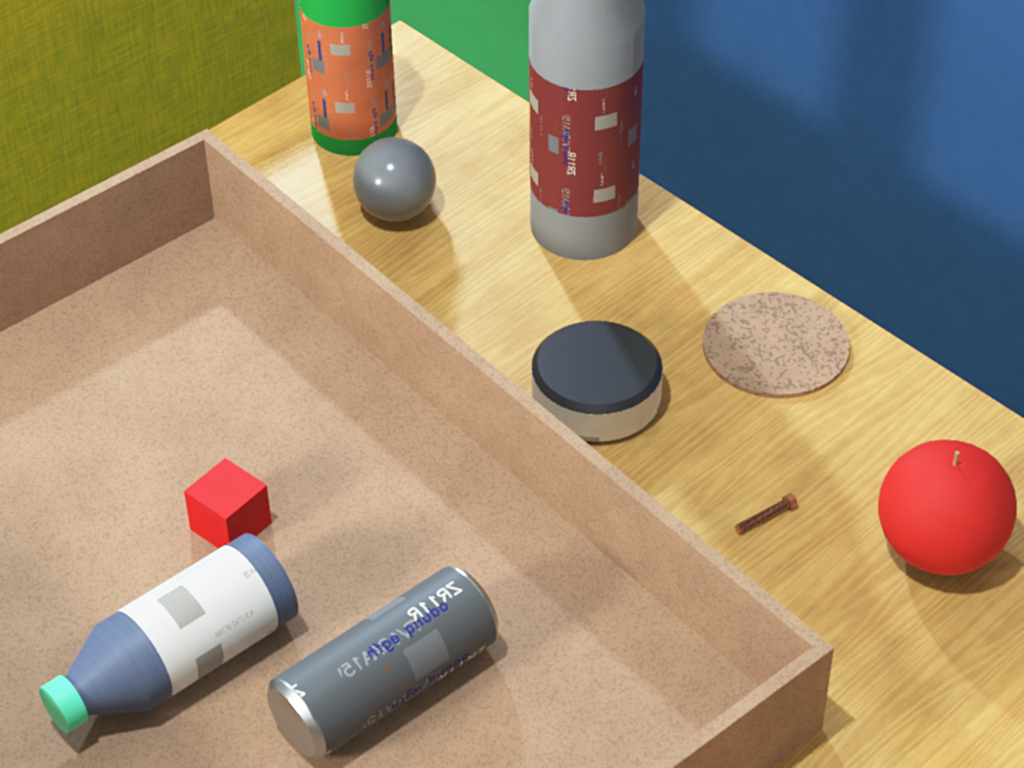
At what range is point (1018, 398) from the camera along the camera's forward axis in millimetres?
1862

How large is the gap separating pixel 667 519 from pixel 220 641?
0.267 m

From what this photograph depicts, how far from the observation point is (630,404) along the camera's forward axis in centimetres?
146.3

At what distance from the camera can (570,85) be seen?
1499mm

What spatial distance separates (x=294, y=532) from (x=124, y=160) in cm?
56.4

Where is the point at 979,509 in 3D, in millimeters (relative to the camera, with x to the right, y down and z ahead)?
(275, 74, 1352)

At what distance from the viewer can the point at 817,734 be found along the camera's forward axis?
132.1 cm

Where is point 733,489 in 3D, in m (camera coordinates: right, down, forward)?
(0.140, 0.067, 1.454)

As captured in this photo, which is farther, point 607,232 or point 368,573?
point 607,232

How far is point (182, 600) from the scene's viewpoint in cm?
131.7

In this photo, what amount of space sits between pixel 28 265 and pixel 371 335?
0.236 meters

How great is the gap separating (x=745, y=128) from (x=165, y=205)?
1.859 ft

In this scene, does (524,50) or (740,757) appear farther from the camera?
(524,50)

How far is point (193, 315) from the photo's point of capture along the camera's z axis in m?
1.567

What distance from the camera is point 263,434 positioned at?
1.488m

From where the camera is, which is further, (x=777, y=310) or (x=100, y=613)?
(x=777, y=310)

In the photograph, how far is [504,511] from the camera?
1439 millimetres
